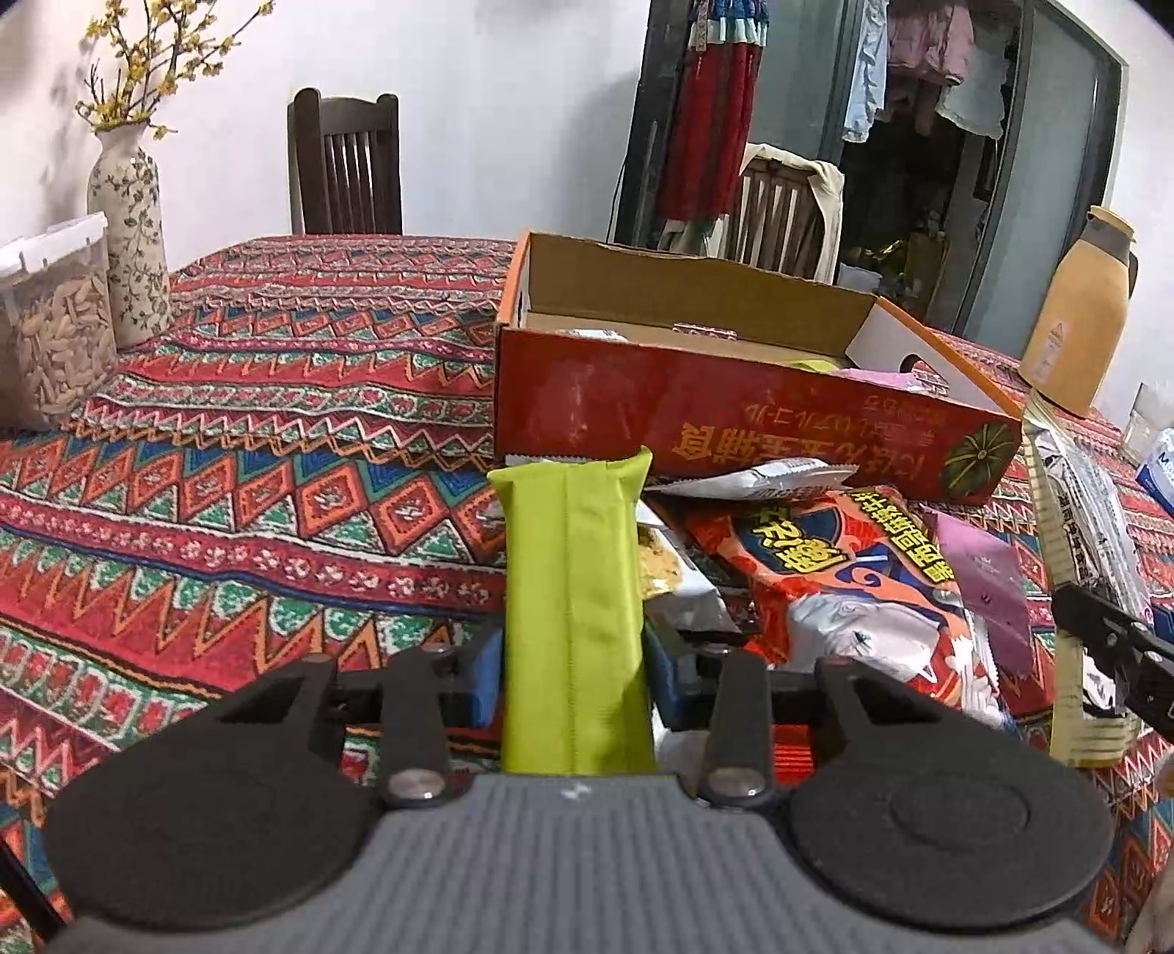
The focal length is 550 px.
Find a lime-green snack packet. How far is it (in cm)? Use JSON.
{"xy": [569, 587], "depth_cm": 14.2}
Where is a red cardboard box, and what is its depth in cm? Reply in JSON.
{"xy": [704, 411], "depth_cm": 25.2}
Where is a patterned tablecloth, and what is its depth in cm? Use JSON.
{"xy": [257, 455], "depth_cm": 24.9}
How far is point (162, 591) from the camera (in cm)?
17.3
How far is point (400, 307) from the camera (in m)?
0.430
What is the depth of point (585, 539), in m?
0.151
